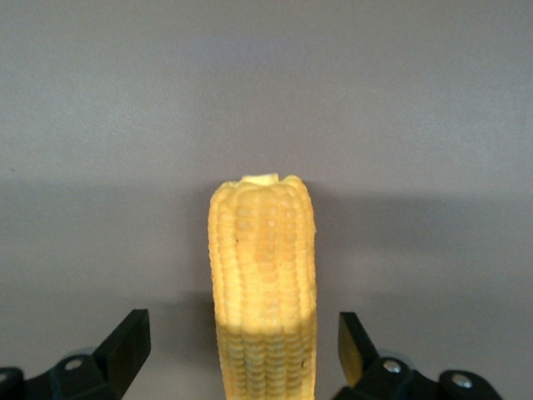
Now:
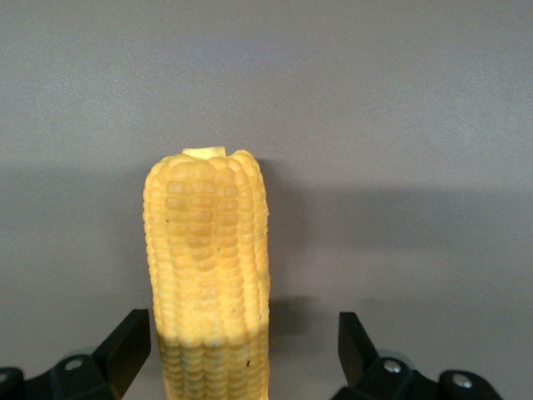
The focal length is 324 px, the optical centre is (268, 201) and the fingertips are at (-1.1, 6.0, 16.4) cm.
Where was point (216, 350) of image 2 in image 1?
[276, 352]
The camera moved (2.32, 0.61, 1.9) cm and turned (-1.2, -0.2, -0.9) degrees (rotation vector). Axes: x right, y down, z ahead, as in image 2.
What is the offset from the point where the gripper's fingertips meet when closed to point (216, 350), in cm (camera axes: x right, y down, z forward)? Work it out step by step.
Match in image 1: (276, 352)
Lens distortion: small
Corrected for the turn = (276, 352) rotated by (1.2, 0.2, 0.9) degrees = (275, 344)
Disparity in x = 275 − 216 = 59 px
Pixels from centre = 275 − 268 = 7 px
Depth = (focal length × move right − pixels from centre × move ahead) ÷ disparity = (324 × 2.32 − 7 × 1.9) ÷ 59 = (751.68 − 13.3) ÷ 59 = 738.38 ÷ 59 = 12.5 cm
Right of the camera = (x − centre x) × depth ÷ focal length = (216 − 268) × 12.5 ÷ 324 = -2.0 cm
Down from the camera = (y − centre y) × depth ÷ focal length = (350 − 201) × 12.5 ÷ 324 = 5.7 cm
From the fingertips = (right, down, depth) − fingertips = (-2.0, 5.7, 12.5) − (-1.1, 6.0, 16.4) = (-0.9, -0.3, -3.9) cm
Between the fingers? maybe
